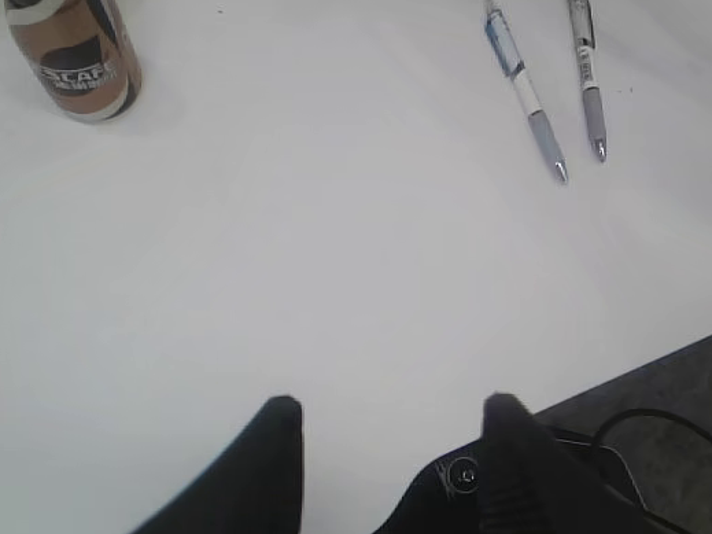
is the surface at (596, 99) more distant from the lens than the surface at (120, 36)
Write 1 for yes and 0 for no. 1
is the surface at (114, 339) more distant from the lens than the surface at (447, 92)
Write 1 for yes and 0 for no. 0
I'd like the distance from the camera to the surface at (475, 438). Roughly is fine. 417 mm
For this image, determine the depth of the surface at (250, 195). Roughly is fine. 436 mm
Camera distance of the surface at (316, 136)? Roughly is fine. 452 mm
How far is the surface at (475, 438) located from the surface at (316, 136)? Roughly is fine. 221 mm
